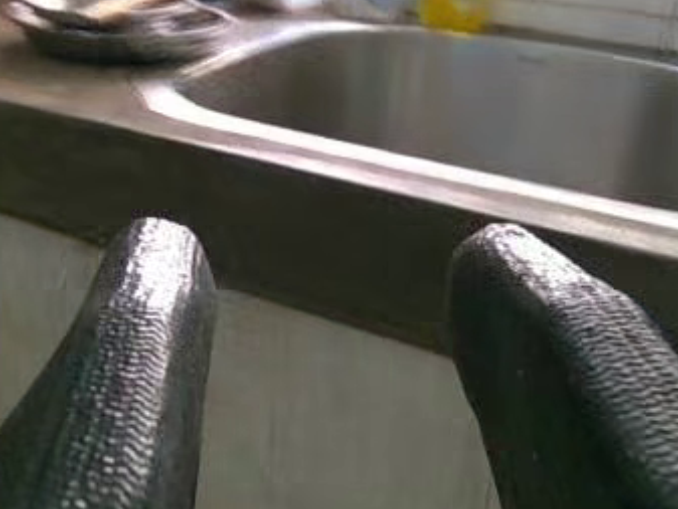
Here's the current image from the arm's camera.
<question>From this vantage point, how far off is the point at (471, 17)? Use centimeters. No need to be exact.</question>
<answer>89</answer>
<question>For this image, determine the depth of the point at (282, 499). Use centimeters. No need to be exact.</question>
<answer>57</answer>
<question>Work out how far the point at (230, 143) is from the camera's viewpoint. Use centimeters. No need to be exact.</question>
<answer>47</answer>
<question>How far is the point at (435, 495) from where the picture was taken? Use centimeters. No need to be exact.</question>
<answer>51</answer>
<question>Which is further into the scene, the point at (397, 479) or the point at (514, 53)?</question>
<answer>point at (514, 53)</answer>
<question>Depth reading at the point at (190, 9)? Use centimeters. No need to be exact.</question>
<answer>66</answer>
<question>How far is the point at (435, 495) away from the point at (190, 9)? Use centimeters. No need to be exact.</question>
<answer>42</answer>
